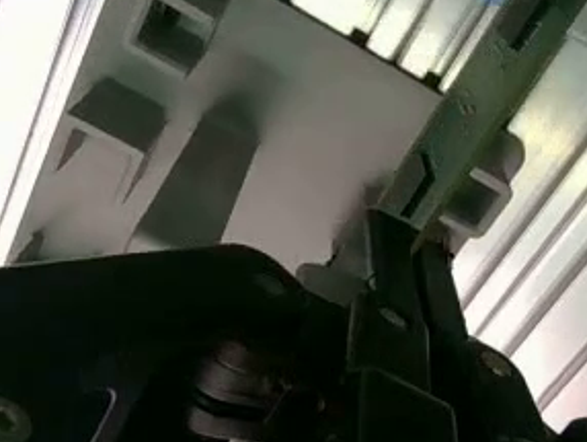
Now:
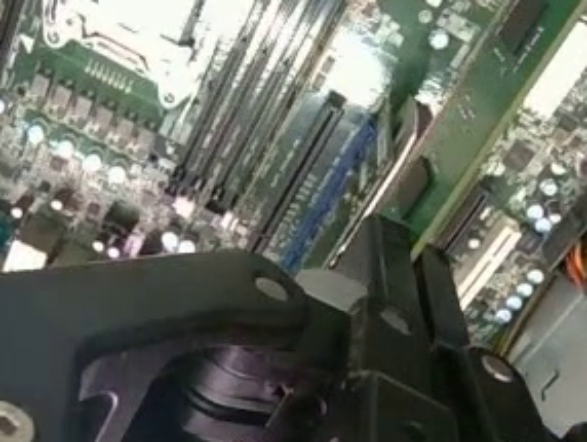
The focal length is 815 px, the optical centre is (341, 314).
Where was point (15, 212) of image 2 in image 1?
out of view
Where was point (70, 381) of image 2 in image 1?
on the gripper
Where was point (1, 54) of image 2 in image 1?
out of view
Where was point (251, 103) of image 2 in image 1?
out of view
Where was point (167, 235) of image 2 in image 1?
out of view
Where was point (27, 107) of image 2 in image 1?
out of view
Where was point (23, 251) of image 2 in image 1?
out of view
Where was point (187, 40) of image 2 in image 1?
out of view
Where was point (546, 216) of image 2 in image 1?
out of view
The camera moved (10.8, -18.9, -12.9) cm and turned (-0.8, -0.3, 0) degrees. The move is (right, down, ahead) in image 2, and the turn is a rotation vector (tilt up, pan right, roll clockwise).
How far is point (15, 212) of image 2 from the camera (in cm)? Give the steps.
Same point in image 1: out of view, so can't triangulate
Depth by eye ≈ 40.1 cm
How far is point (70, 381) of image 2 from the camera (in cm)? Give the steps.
Same point in image 1: it moves with the camera, so can't triangulate
Depth by eye ≈ 8.1 cm
